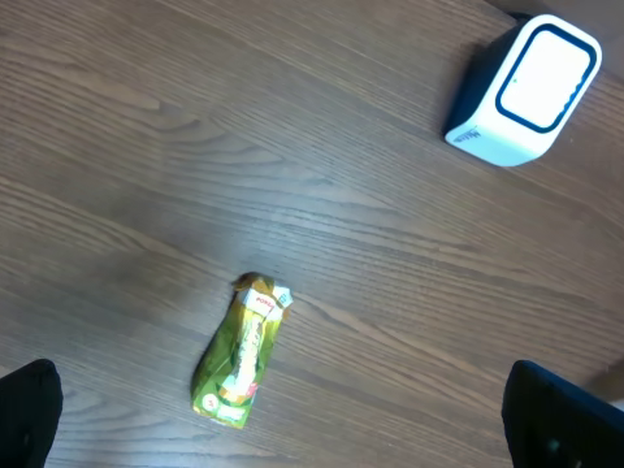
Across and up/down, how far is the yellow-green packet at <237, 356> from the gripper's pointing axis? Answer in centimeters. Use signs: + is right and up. -3.5, -19.1
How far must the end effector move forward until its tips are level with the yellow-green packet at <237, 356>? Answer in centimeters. 22.1
